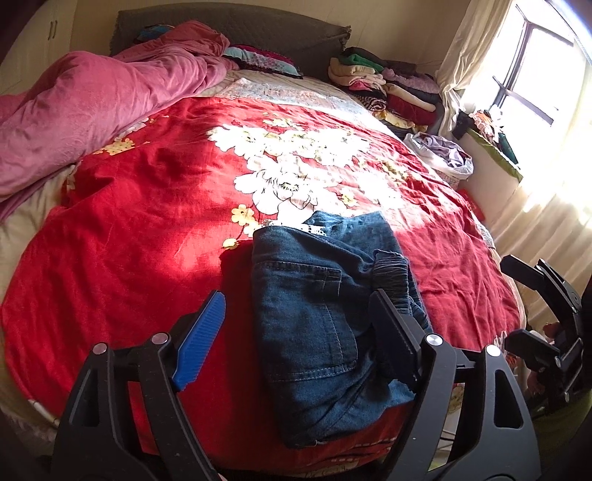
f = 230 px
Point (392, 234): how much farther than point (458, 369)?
approx. 21.3 cm

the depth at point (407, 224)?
approx. 36.0 cm

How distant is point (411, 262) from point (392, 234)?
approx. 5.5 cm

